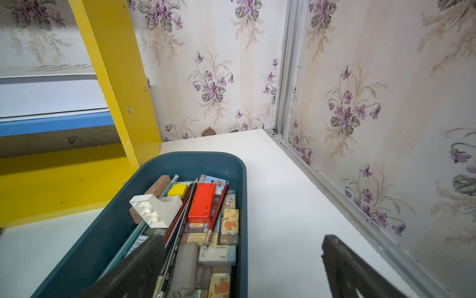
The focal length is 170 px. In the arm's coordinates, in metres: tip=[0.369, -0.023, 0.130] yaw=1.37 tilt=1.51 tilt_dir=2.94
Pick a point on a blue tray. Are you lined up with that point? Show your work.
Blue tray: pixel (180, 159)
Spot straight below the gripper: (241, 296)
Gap right in the picture ≈ -0.106 m
Gap up in the picture ≈ 0.186 m
Picture right, in the arm's axes = (cos(yaw), sin(yaw)) = (cos(1.37), sin(1.37)) = (0.199, 0.980)
Picture up, in the arm's axes = (-sin(yaw), cos(yaw)) = (-0.980, 0.199)
Move = gap right × picture right + gap up × picture up = -0.106 × (0.199, 0.980) + 0.186 × (-0.980, 0.199) = (-0.203, -0.067) m
New position = tip + move = (0.369, -0.023) + (-0.203, -0.067) = (0.166, -0.090) m
Length of the move = √((-0.203)² + (-0.067)²) = 0.214 m
Lined up (within 0.02 m)? 0.214 ≥ 0.02, so no
